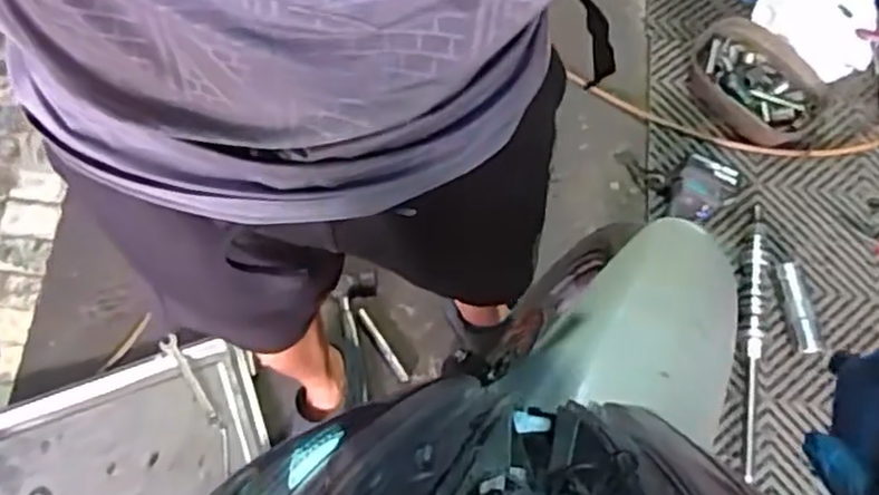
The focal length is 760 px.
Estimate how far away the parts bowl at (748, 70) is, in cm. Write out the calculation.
Edges: (697, 38), (809, 129)
True size across the line of sight ≈ 28.4 cm
Apparent size = √((809 − 697)² + (129 − 38)²) = 144 px
Depth = focal length × true size / apparent size = 760 × 28.4 / 144 = 149.9 cm
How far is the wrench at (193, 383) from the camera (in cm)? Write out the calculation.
Edges: (167, 335), (217, 427)
True size across the line of sight ≈ 17.7 cm
Apparent size = √((217 − 167)² + (427 − 335)²) = 105 px
Depth = focal length × true size / apparent size = 760 × 17.7 / 105 = 128.1 cm
